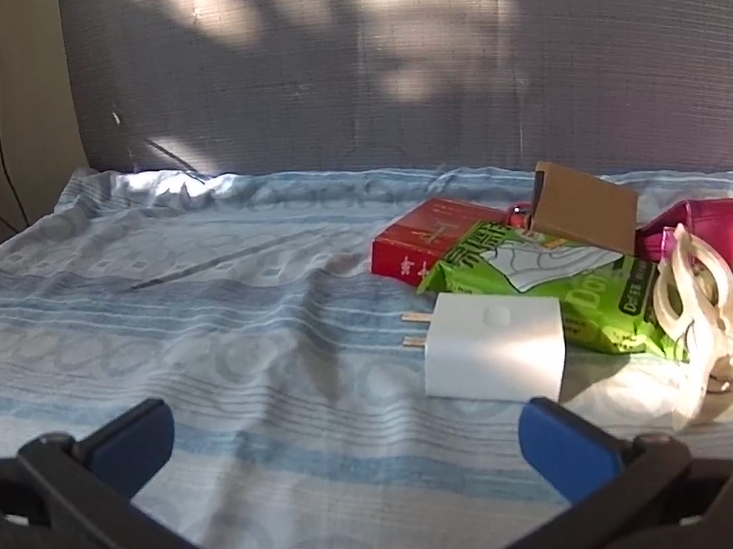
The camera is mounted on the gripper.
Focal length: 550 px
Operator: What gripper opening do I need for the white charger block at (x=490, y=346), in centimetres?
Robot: Maybe 5.4 cm.
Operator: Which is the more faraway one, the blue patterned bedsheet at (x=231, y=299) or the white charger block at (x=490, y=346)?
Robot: Looks like the blue patterned bedsheet.
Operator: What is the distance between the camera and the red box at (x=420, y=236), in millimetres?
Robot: Roughly 317 mm from the viewpoint.
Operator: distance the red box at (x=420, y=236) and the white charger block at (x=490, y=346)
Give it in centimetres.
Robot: The distance is about 12.3 cm.
